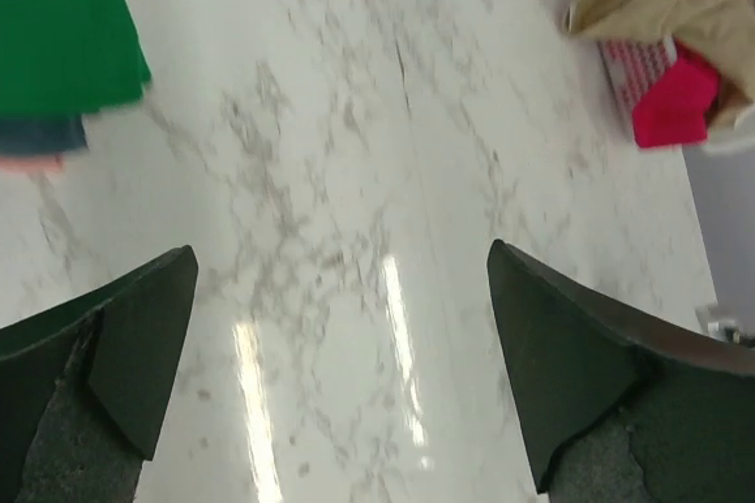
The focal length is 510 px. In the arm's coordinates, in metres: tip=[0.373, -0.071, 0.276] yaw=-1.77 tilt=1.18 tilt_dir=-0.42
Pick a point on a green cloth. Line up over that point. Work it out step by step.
Green cloth: at (29, 34)
Going straight down, the gripper lands at: (174, 294)
Offset right in the image ≈ -0.110 m
Offset up in the image ≈ 0.152 m
Image right, in the arm's axes = (cos(yaw), sin(yaw)) = (cos(-1.77), sin(-1.77)) = (-0.198, -0.980)
Image up, in the arm's axes = (-sin(yaw), cos(yaw)) = (0.980, -0.198)
Move = offset right · image right + offset up · image up = -0.110 · (-0.198, -0.980) + 0.152 · (0.980, -0.198) = (0.171, 0.078) m
Goal = tip + move = (0.373, -0.071) + (0.171, 0.078) = (0.544, 0.007) m
Distance to move = √(0.171² + 0.078²) = 0.188 m
Already lined up (within 0.02 m)? 0.188 ≥ 0.02, so no
